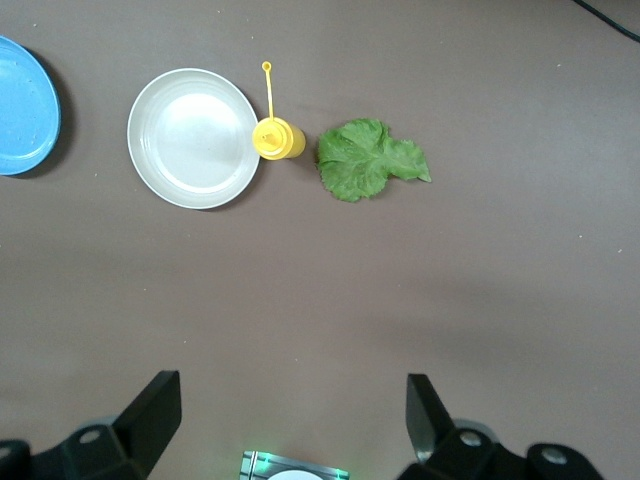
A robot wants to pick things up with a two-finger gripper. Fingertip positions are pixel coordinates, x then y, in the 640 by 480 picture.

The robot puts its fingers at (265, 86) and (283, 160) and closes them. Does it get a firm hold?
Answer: No

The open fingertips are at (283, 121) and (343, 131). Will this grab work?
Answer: No

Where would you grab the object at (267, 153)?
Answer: [[247, 125], [306, 137]]

